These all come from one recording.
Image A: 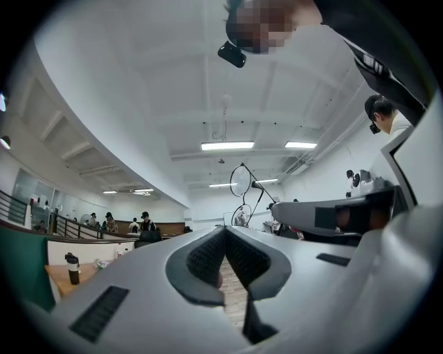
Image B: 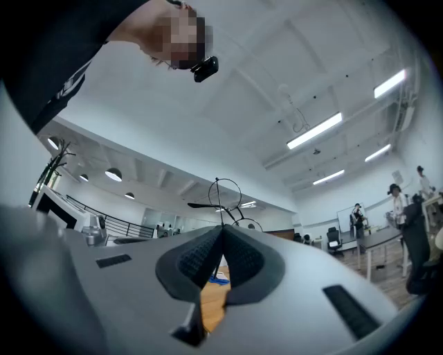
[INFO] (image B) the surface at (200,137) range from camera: 2.1 m.
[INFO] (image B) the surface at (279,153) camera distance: 3.0 m.
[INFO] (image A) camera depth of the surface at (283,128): 2.8 m.
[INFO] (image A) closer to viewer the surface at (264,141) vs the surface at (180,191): The surface at (264,141).
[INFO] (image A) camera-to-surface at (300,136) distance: 3.1 m.
